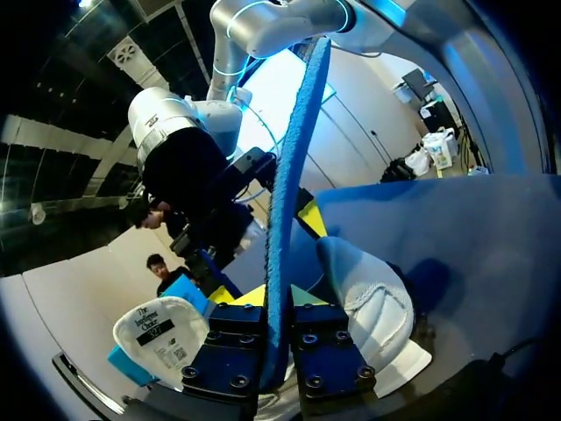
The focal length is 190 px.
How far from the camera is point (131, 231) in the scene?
2.11 m

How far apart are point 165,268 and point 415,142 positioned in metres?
3.46

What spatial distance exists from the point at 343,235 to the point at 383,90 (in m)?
2.60

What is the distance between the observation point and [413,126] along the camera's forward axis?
1882mm

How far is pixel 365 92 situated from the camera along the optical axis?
1849mm

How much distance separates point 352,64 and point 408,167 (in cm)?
157.6

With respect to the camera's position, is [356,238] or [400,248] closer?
[400,248]

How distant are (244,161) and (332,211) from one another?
0.39 meters

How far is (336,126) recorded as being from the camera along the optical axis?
1.97 m

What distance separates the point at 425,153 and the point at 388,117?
727 mm

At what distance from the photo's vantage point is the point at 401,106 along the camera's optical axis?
182.3cm

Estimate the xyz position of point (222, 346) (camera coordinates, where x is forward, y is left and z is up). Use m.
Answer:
(0.056, 0.022, -0.050)

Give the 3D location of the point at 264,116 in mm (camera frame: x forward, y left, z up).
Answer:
(1521, 135, 899)

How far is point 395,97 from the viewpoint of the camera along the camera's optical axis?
1.80 metres

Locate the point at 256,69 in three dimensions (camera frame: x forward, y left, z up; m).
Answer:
(1.287, 0.205, 1.306)

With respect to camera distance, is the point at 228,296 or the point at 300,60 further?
the point at 300,60

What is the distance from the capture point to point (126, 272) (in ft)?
5.81

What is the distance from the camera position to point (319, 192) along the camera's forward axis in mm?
812

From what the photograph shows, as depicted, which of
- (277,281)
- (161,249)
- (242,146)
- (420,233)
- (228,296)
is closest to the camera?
(277,281)

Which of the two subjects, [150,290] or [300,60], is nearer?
[300,60]

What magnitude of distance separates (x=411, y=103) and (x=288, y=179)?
286.9 centimetres

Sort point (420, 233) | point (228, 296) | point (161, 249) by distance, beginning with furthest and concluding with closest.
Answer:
point (161, 249) > point (420, 233) > point (228, 296)

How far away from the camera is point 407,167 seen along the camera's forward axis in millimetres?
1723
